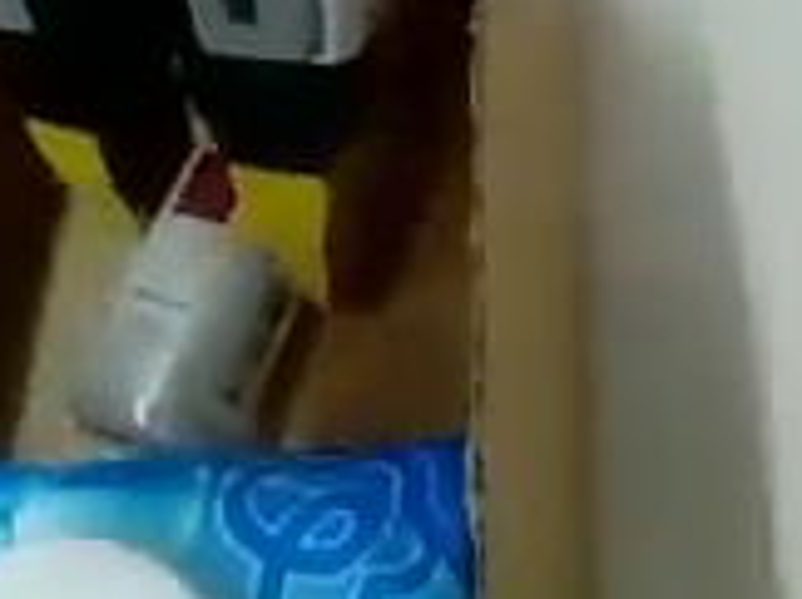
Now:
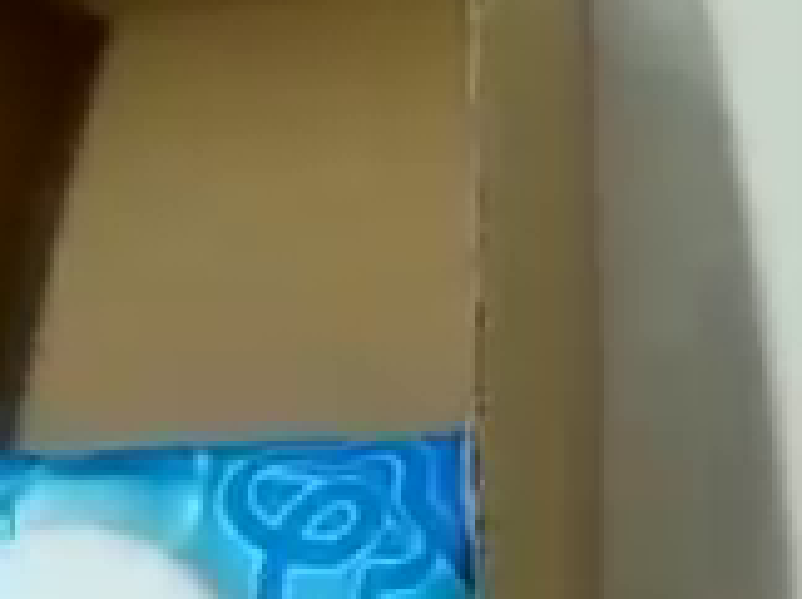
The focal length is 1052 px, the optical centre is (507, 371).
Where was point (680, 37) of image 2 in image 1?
[672, 54]
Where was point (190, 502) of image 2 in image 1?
[189, 511]
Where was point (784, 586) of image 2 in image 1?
[777, 595]
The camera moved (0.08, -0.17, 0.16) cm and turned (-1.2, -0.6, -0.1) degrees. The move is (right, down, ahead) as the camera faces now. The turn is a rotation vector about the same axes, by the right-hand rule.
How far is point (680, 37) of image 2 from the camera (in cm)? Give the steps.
In image 1: (672, 54)
Lens distortion: too large to triangulate
Estimated depth ≈ 21.3 cm
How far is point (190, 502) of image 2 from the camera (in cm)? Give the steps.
In image 1: (189, 511)
Lens distortion: too large to triangulate
Estimated depth ≈ 14.0 cm
